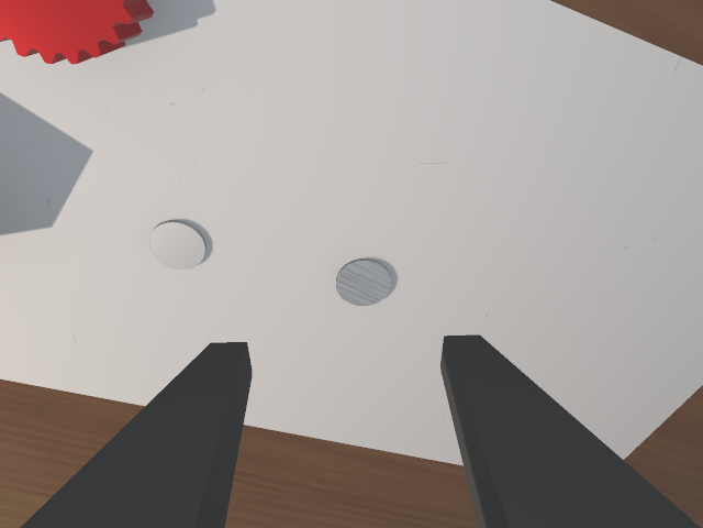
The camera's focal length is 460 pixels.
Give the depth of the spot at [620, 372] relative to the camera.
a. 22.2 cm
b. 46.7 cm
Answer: a
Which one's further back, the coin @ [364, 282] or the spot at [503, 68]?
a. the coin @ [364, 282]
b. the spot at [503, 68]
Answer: a
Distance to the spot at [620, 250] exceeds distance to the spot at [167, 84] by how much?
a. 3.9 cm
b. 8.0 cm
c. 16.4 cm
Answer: a
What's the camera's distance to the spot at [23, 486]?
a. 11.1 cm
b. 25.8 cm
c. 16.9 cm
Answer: b
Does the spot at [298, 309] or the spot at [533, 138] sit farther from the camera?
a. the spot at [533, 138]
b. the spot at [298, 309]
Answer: b
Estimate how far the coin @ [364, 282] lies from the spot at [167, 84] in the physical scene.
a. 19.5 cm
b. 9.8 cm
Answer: b
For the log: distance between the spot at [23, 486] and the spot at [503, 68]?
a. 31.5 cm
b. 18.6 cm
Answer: a
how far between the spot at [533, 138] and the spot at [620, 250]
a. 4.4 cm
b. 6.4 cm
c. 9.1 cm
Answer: b
